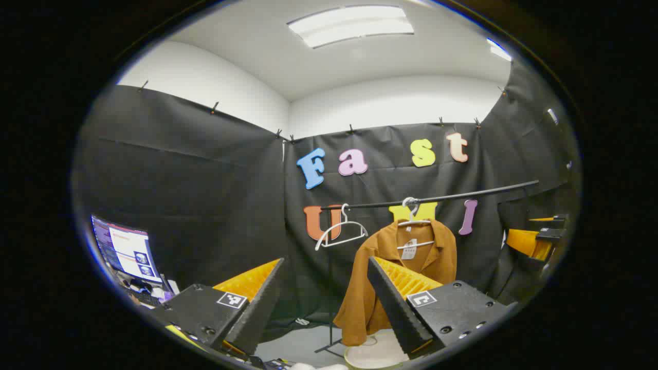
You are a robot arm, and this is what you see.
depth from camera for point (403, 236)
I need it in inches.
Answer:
18.7 in, roughly.
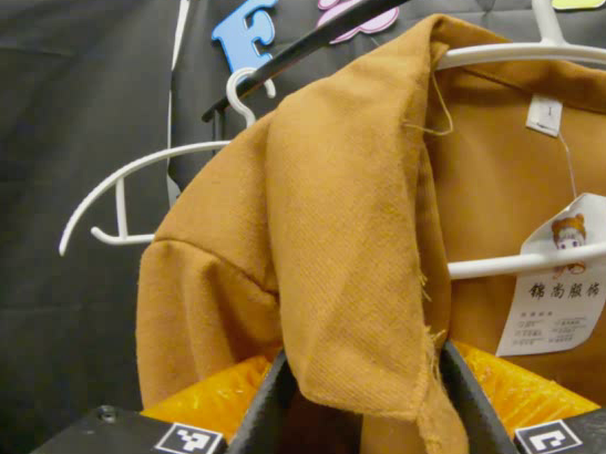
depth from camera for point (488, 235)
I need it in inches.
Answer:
4.5 in, roughly.
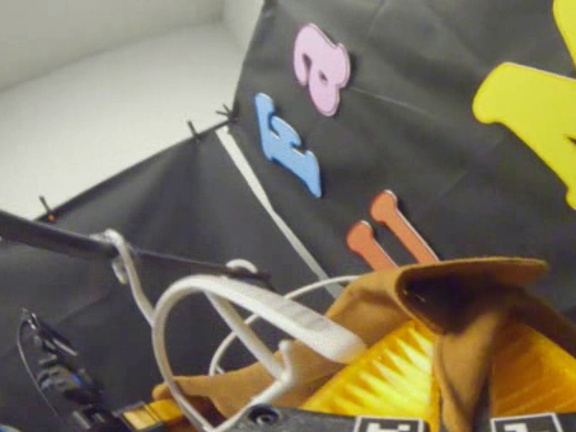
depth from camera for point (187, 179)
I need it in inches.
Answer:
57.3 in, roughly.
